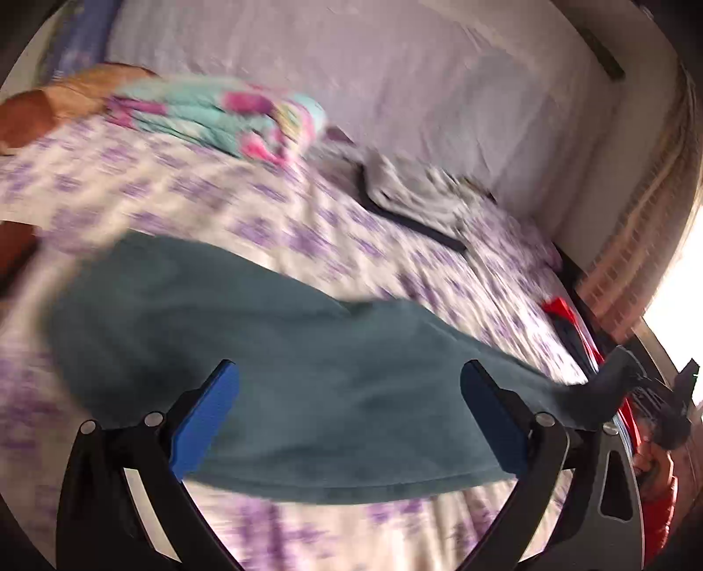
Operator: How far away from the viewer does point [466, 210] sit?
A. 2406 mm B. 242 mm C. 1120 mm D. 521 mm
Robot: D
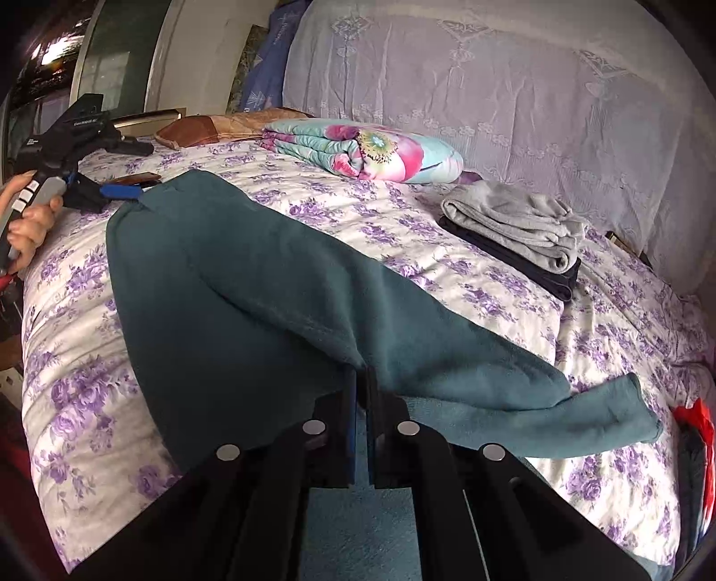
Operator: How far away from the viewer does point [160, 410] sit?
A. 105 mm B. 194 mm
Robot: A
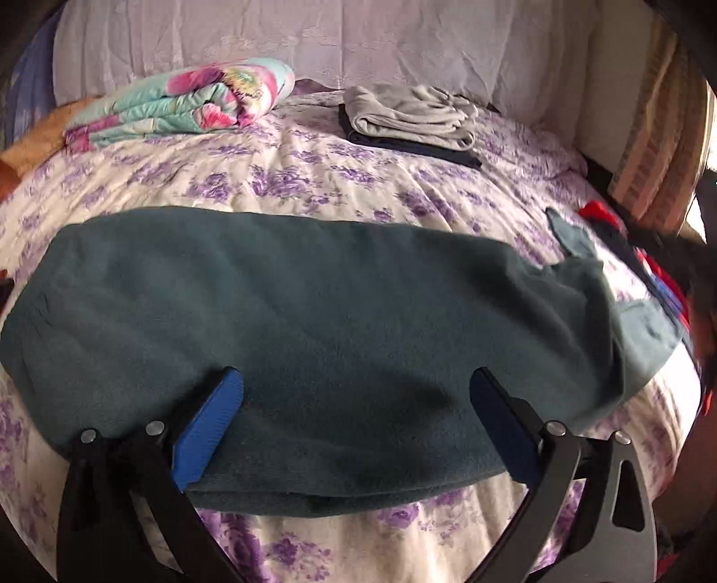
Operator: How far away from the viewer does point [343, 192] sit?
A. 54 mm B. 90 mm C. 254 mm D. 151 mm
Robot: C
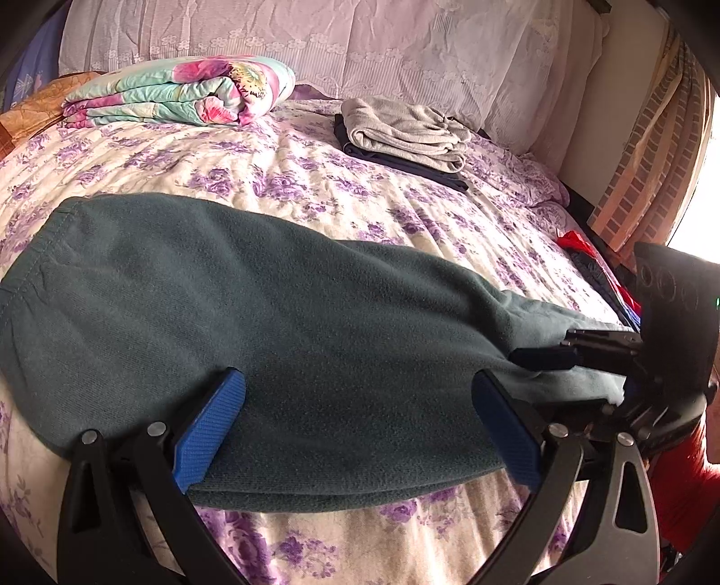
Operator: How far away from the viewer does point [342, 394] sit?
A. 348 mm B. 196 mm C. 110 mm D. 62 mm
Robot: C
